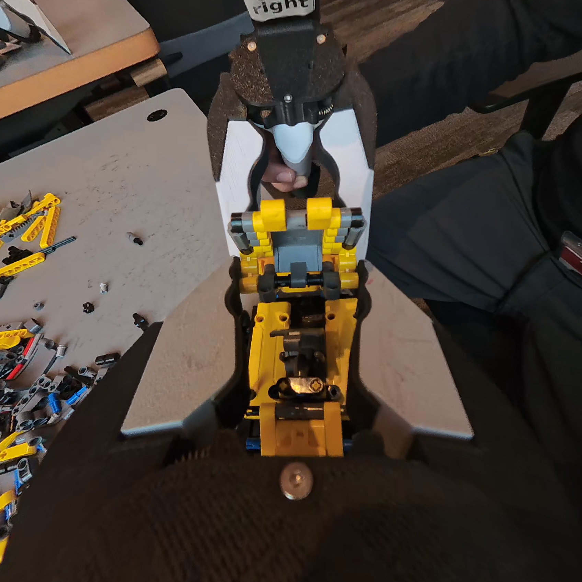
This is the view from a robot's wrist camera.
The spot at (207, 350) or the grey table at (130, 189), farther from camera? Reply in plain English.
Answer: Of the pair the spot at (207, 350) and the grey table at (130, 189), the one farther out is the grey table at (130, 189).
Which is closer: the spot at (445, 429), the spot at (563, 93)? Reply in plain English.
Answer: Of the spot at (445, 429) and the spot at (563, 93), the camera is closer to the spot at (445, 429).
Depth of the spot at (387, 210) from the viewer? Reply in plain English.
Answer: Seen from the camera, the spot at (387, 210) lies at a depth of 38.7 centimetres.
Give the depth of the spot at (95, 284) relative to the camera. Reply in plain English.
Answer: The spot at (95, 284) lies at roughly 28.8 centimetres from the camera.
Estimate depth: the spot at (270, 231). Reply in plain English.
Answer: The camera is separated from the spot at (270, 231) by 12.3 centimetres.
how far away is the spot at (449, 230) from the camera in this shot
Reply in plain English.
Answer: The spot at (449, 230) has a depth from the camera of 35.4 centimetres.
